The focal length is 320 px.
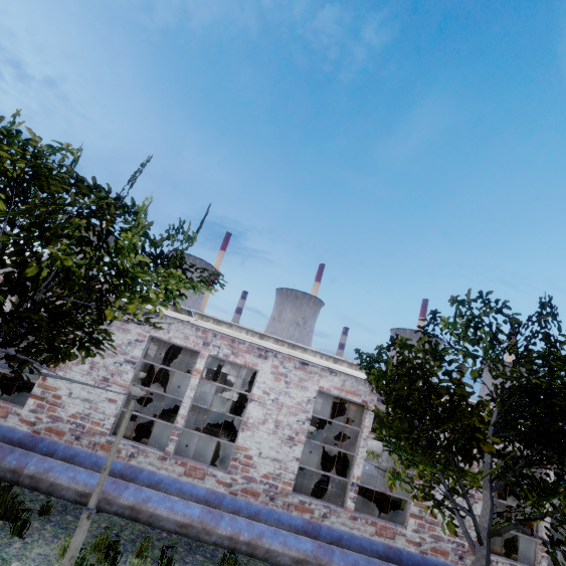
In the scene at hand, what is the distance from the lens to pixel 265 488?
9.48m

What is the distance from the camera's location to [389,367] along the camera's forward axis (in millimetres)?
5329

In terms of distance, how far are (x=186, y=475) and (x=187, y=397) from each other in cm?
218

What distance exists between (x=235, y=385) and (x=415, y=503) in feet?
75.9

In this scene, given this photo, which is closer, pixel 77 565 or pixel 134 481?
pixel 77 565

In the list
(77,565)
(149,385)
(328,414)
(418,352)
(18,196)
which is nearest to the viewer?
(418,352)

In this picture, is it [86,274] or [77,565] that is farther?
[86,274]

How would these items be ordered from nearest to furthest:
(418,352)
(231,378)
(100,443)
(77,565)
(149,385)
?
(418,352) → (77,565) → (100,443) → (149,385) → (231,378)

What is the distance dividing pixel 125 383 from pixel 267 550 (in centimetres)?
610

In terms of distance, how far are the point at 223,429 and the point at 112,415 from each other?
12509mm

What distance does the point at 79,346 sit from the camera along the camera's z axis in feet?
16.9

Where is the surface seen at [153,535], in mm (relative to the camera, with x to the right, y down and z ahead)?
(-3015, 5878, 7211)

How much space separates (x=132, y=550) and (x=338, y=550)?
4.29 m

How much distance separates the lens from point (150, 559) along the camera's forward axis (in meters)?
5.80

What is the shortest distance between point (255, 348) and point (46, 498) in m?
6.36

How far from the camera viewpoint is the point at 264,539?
20.7ft

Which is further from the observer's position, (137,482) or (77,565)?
(137,482)

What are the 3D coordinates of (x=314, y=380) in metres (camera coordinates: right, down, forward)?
(0.99, 3.24, 10.48)

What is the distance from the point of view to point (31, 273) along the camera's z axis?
4.25 metres

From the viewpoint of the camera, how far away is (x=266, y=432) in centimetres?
987

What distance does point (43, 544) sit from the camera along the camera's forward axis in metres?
5.80

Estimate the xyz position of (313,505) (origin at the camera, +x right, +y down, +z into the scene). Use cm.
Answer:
(88, 671, 954)

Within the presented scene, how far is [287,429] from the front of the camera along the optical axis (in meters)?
9.97
